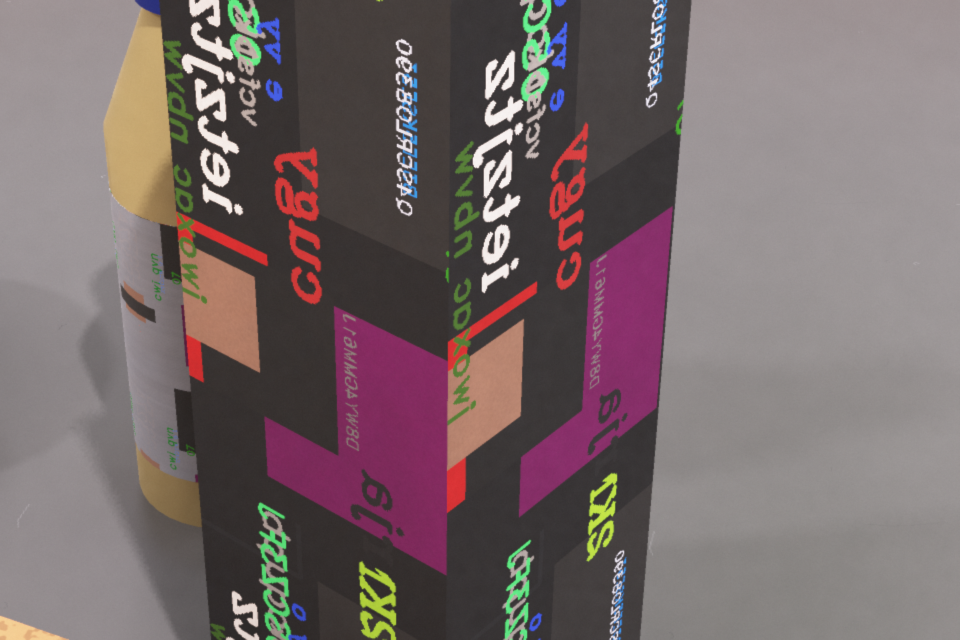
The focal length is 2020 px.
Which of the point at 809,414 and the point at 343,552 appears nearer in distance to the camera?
the point at 343,552

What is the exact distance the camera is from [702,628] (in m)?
0.498

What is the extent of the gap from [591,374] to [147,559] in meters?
0.165

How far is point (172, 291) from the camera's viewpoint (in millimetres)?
486

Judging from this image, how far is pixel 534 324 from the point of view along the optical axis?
37.5cm

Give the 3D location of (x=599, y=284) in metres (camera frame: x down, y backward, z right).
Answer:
(-0.007, -0.389, 0.023)

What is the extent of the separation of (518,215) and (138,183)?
0.145 meters

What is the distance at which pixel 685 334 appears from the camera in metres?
0.603

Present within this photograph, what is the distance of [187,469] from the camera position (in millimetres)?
516

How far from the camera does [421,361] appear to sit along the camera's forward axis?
0.361 meters

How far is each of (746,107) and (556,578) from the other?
33.7cm

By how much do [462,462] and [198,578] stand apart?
15.8 cm

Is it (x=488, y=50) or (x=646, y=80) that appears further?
(x=646, y=80)

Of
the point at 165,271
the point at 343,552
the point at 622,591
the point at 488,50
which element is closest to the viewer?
the point at 488,50

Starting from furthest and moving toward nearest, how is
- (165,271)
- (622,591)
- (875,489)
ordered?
(875,489) > (165,271) > (622,591)

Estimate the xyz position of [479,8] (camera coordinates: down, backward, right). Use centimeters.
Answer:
(-5.0, -32.4, 0.0)

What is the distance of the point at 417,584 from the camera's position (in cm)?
39.1

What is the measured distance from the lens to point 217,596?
1.448 ft

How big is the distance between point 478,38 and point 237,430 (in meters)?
0.117

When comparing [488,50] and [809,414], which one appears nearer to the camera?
[488,50]

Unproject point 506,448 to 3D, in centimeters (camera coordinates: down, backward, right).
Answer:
(2.4, -38.4, 0.5)

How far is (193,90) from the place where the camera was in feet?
1.209

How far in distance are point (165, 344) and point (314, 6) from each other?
0.176 metres
